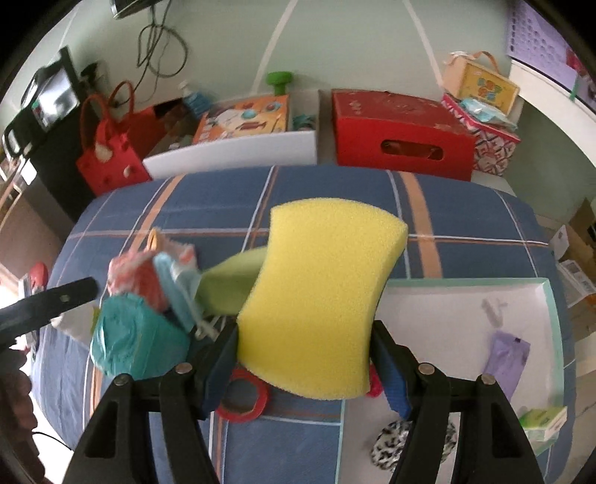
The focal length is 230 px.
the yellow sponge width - 2.3 in
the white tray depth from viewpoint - 8.1 in
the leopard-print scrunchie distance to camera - 5.4 in
